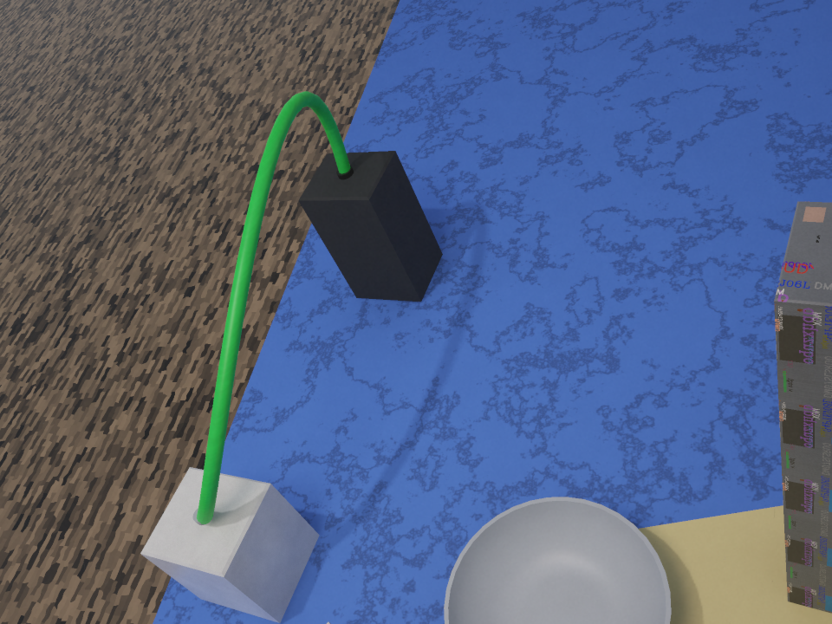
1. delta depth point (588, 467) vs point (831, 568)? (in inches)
~6.6 inches
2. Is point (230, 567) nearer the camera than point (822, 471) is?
no
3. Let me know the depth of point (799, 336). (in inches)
~12.3 inches
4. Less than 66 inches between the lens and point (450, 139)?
yes
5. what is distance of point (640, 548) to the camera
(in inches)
~20.7 inches
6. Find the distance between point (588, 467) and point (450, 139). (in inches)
~18.7 inches
